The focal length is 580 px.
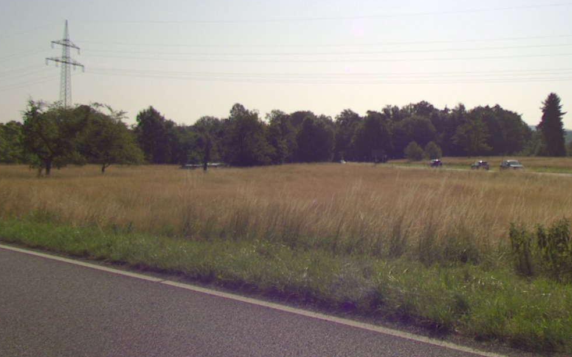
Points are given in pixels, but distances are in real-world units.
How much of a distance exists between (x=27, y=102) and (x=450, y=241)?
49.6m

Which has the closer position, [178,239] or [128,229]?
[178,239]

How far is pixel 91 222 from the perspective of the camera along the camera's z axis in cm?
1199

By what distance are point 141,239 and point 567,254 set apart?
6159 millimetres

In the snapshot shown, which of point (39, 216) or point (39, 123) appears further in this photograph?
point (39, 123)

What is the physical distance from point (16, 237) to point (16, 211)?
14.8 ft

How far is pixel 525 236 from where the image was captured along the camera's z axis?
6867 mm

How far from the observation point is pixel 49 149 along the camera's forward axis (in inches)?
2125

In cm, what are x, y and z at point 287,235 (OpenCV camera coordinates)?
(5, 88, 927)

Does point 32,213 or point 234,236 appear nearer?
point 234,236

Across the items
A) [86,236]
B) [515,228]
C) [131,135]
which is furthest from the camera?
[131,135]

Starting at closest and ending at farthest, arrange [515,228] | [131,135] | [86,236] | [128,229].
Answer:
1. [515,228]
2. [86,236]
3. [128,229]
4. [131,135]

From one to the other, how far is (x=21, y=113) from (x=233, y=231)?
1808 inches

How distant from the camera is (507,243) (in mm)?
8060

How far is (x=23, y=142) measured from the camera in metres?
53.3

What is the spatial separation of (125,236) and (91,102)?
50.6 metres

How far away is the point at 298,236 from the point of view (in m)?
8.98

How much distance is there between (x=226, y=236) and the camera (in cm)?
928

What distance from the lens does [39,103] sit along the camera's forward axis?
51007 mm

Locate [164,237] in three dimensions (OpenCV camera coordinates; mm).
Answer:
(-2054, 982, 10146)

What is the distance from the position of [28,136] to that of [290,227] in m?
51.7

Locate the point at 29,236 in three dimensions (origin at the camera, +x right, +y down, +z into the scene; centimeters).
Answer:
(-430, 94, 1011)

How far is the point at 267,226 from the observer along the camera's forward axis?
9.49 meters
